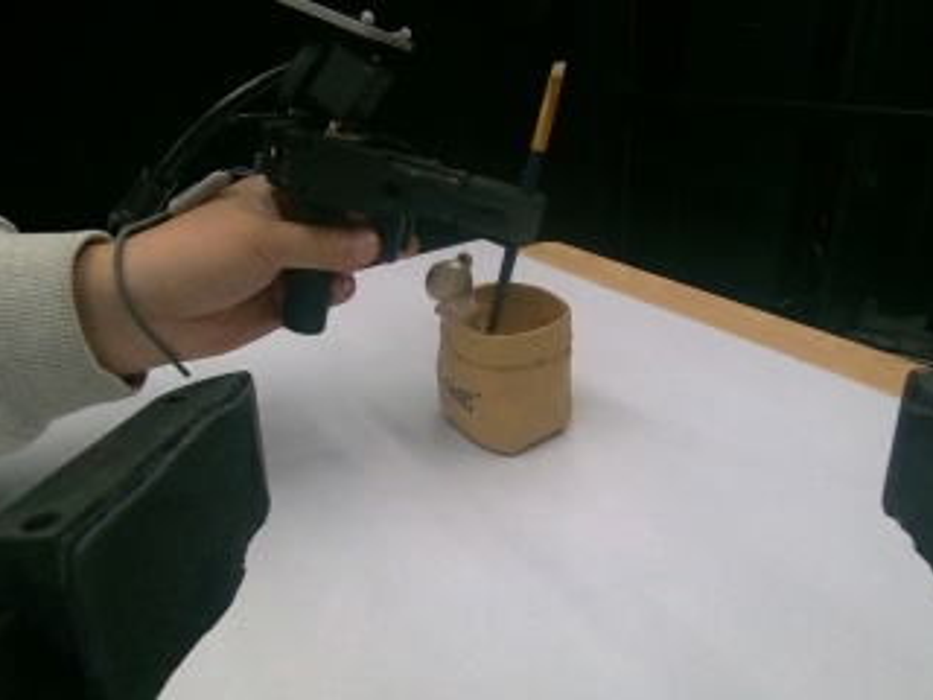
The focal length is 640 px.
1. From this photo, how wide is the tan holder at (505,368)? Reply in plain English.
About 7.5 centimetres across.
2. How far is the tan holder at (505,368) from me, looking through this camera? Reply in plain English.
Its depth is about 33.8 centimetres.
